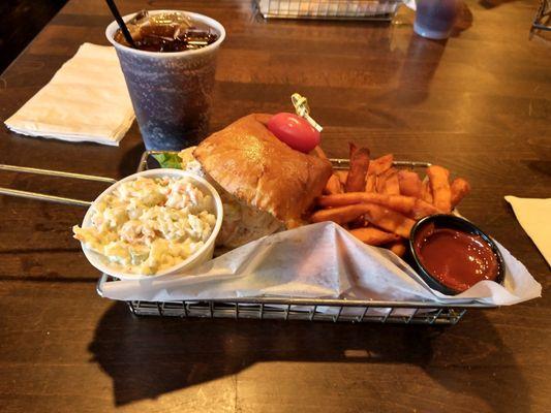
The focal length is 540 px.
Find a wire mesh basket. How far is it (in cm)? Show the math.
Pixel: (301, 306)
Edges: (99, 284), (493, 306)
Apparent size = √((493 − 99)² + (306 − 284)²) = 395 px
Physical size ≈ 25.7 cm
Depth = focal length × physical size ÷ apparent size = 540 × 25.7 ÷ 395 = 35.1 cm
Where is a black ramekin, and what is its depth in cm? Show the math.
Pixel: (453, 225)
Edges: (409, 240), (502, 257)
Apparent size = √((502 − 409)² + (257 − 240)²) = 95 px
Physical size ≈ 6.6 cm
Depth = focal length × physical size ÷ apparent size = 540 × 6.6 ÷ 95 = 37.5 cm
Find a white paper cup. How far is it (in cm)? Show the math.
Pixel: (177, 267)
Edges: (84, 254), (221, 203)
Apparent size = √((221 − 84)² + (254 − 203)²) = 146 px
Physical size ≈ 8.8 cm
Depth = focal length × physical size ÷ apparent size = 540 × 8.8 ÷ 146 = 32.5 cm
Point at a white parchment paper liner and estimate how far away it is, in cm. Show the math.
Pixel: (317, 275)
Edges: (103, 284), (541, 287)
Apparent size = √((541 − 103)² + (287 − 284)²) = 438 px
Physical size ≈ 27.5 cm
Depth = focal length × physical size ÷ apparent size = 540 × 27.5 ÷ 438 = 33.9 cm
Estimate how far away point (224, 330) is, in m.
0.353
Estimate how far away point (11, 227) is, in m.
0.406
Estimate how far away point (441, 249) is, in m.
0.367
